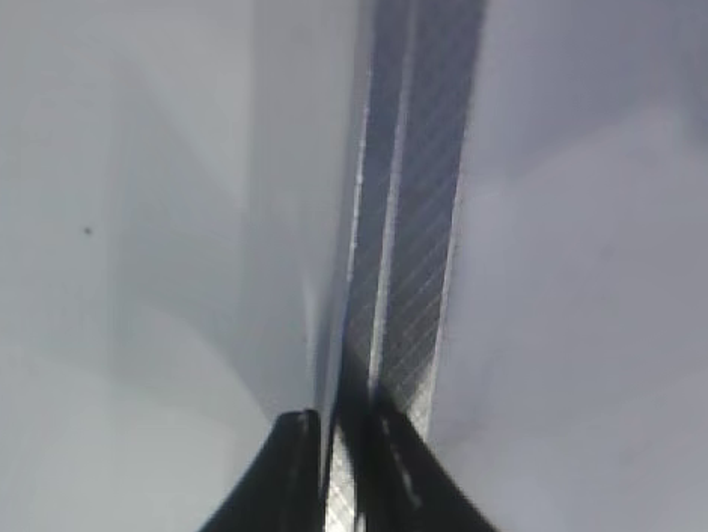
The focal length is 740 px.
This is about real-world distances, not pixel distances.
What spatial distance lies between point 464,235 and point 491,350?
0.019 metres

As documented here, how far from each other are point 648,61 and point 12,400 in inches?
4.55

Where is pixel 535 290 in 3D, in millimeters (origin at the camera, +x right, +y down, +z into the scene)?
(28, 4, 114)

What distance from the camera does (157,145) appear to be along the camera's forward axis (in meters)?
0.117

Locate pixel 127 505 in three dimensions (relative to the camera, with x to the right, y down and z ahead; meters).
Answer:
(-0.040, 0.043, 0.131)

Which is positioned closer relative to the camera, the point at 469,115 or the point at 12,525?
the point at 469,115

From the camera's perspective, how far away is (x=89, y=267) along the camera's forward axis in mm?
120

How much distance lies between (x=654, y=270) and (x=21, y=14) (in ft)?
0.348

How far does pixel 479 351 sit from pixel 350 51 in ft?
0.161

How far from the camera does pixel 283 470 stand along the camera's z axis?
0.094 metres

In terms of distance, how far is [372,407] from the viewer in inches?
4.56

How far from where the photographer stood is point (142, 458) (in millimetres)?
129

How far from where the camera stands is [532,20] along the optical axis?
10.5 centimetres

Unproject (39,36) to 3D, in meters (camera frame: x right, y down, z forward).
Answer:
(-0.047, -0.034, 0.111)

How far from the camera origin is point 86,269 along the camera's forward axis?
12.0 centimetres

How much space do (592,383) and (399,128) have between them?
51 millimetres

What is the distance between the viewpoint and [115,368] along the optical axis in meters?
0.125

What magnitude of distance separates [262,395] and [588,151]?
0.219 ft

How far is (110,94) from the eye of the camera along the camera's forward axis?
0.374ft
